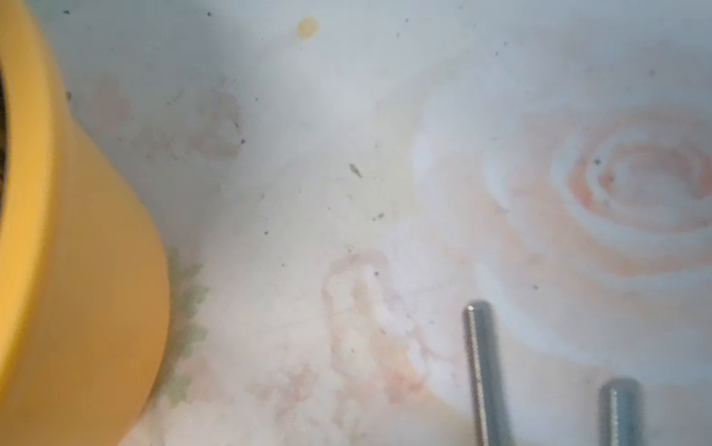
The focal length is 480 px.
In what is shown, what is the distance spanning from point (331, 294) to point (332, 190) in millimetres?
24

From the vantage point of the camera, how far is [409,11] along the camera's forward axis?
0.446 ft

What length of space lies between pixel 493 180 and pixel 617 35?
0.148 feet

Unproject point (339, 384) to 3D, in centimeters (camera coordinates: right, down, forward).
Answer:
(-0.4, 3.3, 10.4)

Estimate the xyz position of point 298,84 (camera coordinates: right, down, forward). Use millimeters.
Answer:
(-16, -34, 130)

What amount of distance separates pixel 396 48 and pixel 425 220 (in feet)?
0.148

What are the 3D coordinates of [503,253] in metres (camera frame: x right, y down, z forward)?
(0.031, 0.007, 0.114)

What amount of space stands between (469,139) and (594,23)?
0.041m

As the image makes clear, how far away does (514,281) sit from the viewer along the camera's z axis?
112 mm

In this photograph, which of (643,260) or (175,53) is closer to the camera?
(643,260)

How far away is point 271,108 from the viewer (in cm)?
12.8

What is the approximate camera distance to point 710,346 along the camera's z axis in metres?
0.107

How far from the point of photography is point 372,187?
12.0 centimetres

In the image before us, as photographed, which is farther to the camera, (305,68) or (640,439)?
(305,68)

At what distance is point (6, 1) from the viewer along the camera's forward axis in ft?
0.194

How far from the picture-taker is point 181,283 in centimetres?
11.2

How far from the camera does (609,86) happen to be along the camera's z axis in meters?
0.127

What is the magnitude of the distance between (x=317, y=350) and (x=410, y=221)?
35 mm

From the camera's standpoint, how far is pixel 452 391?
0.104 meters

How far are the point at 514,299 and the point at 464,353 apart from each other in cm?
1.5

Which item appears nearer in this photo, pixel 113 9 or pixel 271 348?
pixel 271 348
